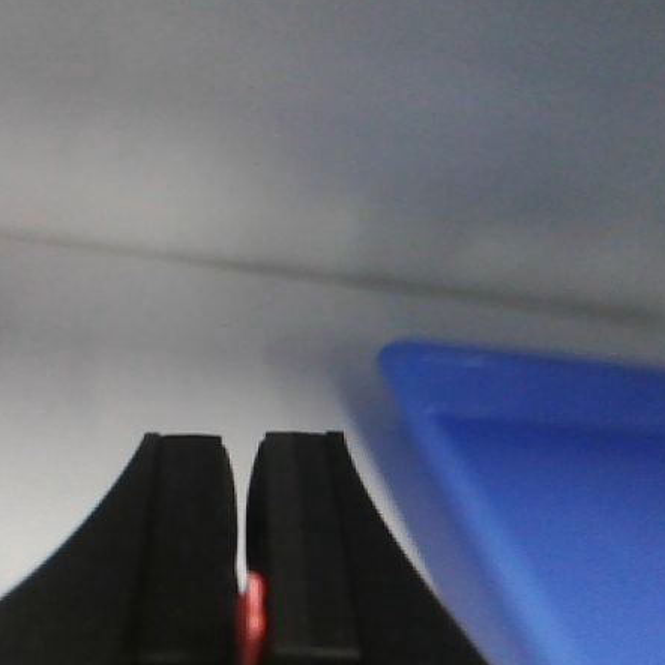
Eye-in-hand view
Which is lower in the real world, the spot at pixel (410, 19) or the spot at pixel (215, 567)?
The spot at pixel (215, 567)

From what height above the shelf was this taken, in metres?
Roughly 0.210 meters

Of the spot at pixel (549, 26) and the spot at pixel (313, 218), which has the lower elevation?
The spot at pixel (313, 218)

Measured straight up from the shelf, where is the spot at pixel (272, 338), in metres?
Roughly 0.000 meters

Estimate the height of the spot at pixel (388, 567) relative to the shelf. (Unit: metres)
Roughly 0.152 meters

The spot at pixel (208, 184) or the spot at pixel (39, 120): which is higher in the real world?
The spot at pixel (39, 120)

